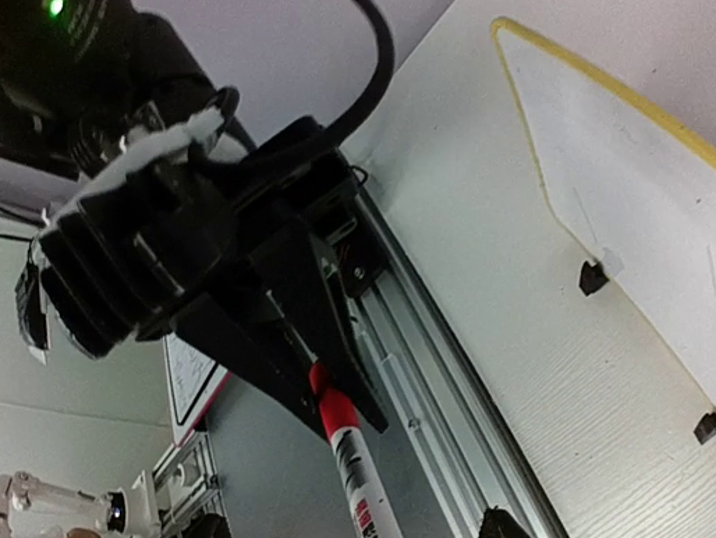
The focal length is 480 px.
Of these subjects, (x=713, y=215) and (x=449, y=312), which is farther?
(x=449, y=312)

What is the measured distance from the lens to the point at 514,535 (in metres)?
0.08

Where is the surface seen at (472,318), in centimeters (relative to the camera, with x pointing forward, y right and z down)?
(47.3, 11.6, 4.9)

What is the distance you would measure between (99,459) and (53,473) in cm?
27.7

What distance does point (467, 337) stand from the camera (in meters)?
0.47

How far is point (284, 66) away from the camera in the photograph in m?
0.64

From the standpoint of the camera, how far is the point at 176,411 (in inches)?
34.16

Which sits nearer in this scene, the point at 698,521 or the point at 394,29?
the point at 698,521

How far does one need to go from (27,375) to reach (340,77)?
4.844ft

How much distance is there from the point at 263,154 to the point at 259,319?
6.1 cm

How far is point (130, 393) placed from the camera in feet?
5.31

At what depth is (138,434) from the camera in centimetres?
179.4

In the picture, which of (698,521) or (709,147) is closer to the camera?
(709,147)

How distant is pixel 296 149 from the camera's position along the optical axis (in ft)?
0.51

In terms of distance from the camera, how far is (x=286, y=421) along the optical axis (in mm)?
649

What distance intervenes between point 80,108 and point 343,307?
128 mm

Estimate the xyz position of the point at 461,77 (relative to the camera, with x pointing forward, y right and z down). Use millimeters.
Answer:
(571, 132, -245)

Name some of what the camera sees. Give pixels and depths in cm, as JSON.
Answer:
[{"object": "marker", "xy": [369, 521], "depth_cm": 10.7}, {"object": "whiteboard", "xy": [659, 222], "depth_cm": 22.2}]
